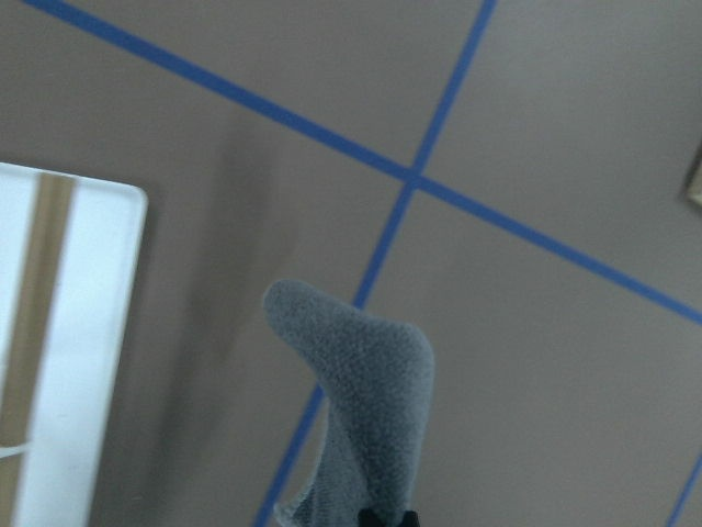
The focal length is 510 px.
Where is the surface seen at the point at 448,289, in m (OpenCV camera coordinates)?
(0.074, 0.018, 0.394)

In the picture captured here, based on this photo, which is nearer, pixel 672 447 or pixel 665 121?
pixel 665 121

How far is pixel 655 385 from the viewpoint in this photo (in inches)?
19.22

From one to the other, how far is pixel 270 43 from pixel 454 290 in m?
0.22

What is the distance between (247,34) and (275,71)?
27 mm

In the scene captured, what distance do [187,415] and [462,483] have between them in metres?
0.24

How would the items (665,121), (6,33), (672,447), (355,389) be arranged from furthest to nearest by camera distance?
(672,447) → (665,121) → (6,33) → (355,389)

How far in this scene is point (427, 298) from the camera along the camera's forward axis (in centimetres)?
38.9

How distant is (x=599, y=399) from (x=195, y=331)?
36.3 cm

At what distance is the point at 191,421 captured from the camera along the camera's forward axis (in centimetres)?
35.0

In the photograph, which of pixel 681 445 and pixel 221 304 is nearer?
pixel 221 304

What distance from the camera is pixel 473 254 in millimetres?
395

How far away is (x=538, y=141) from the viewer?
0.40m

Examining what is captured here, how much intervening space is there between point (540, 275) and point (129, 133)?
0.32 metres

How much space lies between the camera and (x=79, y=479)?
1.082 feet

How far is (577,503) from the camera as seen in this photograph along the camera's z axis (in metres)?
0.48

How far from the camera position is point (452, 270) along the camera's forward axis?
39.2 centimetres

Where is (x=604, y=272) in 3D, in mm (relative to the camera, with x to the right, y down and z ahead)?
(219, 6, 442)

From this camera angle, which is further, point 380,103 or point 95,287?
point 380,103

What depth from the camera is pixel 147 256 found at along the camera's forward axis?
12.59 inches

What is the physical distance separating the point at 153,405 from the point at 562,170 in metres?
0.35

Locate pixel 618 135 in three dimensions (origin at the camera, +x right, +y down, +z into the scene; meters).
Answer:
(0.220, -0.108, 0.422)

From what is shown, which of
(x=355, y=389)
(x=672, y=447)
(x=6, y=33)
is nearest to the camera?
(x=355, y=389)
